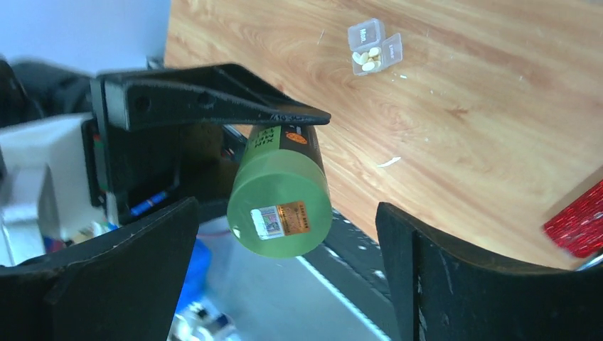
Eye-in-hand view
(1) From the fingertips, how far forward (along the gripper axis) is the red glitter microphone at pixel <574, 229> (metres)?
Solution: About 0.047m along the axis.
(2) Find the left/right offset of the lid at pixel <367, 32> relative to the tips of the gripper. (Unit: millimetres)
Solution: Best guess: 85mm right.
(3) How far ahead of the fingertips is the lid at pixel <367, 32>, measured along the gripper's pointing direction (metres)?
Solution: Looks like 0.268m.
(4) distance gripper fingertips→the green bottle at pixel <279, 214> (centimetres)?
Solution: The green bottle at pixel <279, 214> is 1.1cm away.
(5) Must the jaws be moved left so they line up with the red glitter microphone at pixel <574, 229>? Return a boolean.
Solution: False
